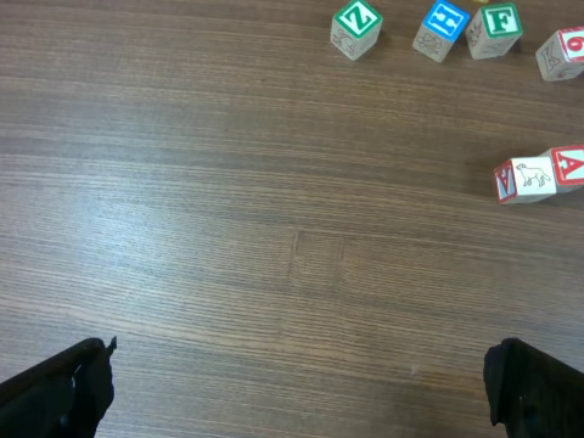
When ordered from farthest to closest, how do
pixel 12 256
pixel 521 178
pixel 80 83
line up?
pixel 80 83 → pixel 12 256 → pixel 521 178

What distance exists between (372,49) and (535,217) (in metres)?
0.196

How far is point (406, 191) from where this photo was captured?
0.316 meters

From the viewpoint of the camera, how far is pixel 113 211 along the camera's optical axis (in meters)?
0.322

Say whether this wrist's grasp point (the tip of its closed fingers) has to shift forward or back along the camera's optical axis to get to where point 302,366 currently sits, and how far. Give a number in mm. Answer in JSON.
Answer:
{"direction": "forward", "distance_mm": 197}

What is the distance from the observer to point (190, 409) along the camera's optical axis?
0.948 ft

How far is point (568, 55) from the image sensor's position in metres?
0.301

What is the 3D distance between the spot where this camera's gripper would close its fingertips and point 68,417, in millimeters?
51

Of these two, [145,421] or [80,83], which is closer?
[145,421]

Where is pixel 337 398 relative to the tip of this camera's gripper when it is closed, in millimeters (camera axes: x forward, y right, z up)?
(191, 31, -97)

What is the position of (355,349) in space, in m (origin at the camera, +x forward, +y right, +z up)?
(0.293, 0.048, -0.098)

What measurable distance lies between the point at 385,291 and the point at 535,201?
0.460ft

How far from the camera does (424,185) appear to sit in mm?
316

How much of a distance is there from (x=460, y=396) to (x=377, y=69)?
0.883 ft

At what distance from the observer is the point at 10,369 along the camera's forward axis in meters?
0.299

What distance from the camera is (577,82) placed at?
1.080 feet

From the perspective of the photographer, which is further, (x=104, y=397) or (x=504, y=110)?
(x=504, y=110)

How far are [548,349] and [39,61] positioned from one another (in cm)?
48.1

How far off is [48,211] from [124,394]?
157mm

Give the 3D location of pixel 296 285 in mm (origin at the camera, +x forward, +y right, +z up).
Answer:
(304, 4, -51)

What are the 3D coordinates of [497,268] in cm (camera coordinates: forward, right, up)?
(30.0, 16.0, -3.8)

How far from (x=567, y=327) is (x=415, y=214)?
0.467 feet

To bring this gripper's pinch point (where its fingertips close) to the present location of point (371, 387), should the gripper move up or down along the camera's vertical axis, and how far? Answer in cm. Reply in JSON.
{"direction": "down", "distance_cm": 9.0}

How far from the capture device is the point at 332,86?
0.337m

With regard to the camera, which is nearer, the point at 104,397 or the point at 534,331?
the point at 104,397

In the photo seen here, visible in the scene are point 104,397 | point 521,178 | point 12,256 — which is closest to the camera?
point 104,397

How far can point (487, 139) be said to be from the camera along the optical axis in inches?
12.68
